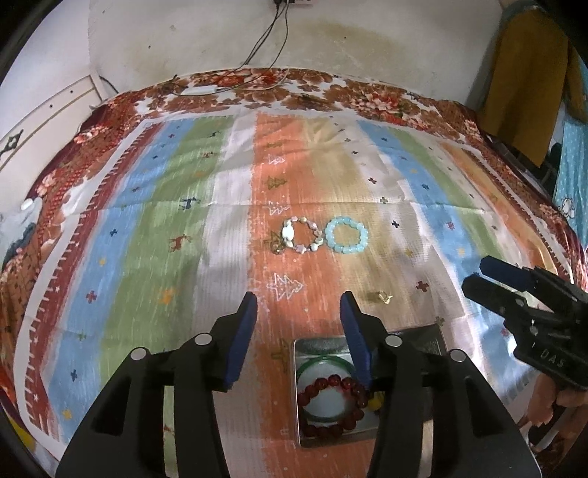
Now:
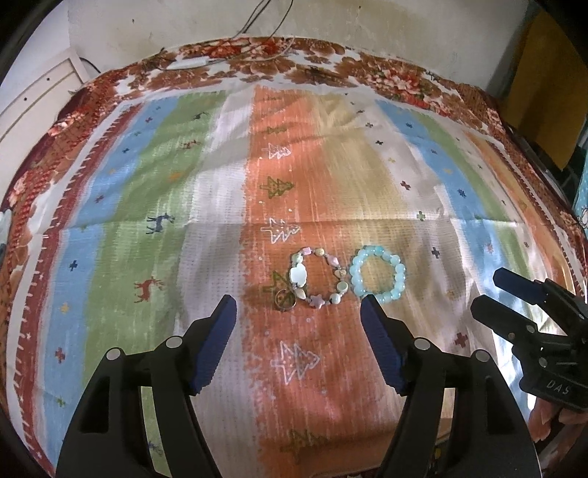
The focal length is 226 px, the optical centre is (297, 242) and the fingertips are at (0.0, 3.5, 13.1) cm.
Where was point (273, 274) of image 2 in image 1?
[270, 232]
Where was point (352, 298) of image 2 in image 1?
[327, 248]
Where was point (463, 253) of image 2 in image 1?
[421, 226]
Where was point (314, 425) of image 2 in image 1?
[298, 335]
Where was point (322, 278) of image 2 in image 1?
[305, 235]
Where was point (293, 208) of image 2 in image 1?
[286, 195]
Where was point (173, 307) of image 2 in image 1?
[199, 252]
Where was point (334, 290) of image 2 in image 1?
[313, 242]
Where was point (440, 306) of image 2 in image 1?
[400, 260]
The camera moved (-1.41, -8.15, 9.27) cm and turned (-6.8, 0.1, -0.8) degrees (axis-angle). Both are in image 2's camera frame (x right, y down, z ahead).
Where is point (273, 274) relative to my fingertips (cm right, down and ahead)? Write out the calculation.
Match in image 1: (270, 232)
Lens distortion: small
Corrected for the turn = (270, 232) rotated by (6.8, -0.1, 0.8) degrees = (270, 204)
Parallax in y = 204 - 274 = -70 px
Pixels from centre = 204 - 242 = -38 px
Depth = (focal length × move down - pixels from centre × move ahead) / parallax = (226 × (-8.15) - (-38) × 9.27) / (-70) = (-1841.9 - (-352.26)) / (-70) = -1489.64 / (-70) = 21.3 cm
Right of the camera = (x - centre x) × depth / focal length = (273 - 297) × 21.3 / 226 = -2.3 cm
Down from the camera = (y - centre y) × depth / focal length = (274 - 242) × 21.3 / 226 = 3.0 cm
From the fingertips = (right, down, depth) - fingertips = (-2.3, 3.0, 21.3) - (0.0, 3.5, 13.1) = (-2.3, -0.5, 8.2) cm
If I closed now, would that point be between the fingertips? no
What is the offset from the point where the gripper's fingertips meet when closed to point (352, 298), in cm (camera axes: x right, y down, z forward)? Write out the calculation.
Match in image 1: (327, 248)
Lens distortion: small
Corrected for the turn = (327, 248) rotated by (6.8, -0.1, 0.8) degrees = (327, 222)
Parallax in y = 222 - 298 = -76 px
Pixels from centre = 222 - 242 = -20 px
Depth = (focal length × move down - pixels from centre × move ahead) / parallax = (226 × (-8.15) - (-20) × 9.27) / (-76) = (-1841.9 - (-185.4)) / (-76) = -1656.5 / (-76) = 21.8 cm
Right of the camera ≈ 5.5 cm
Down from the camera ≈ 5.5 cm
From the fingertips = (right, down, depth) - fingertips = (5.5, 5.5, 21.8) - (0.0, 3.5, 13.1) = (5.5, 2.0, 8.7) cm
If I closed now, would that point be between the fingertips? no
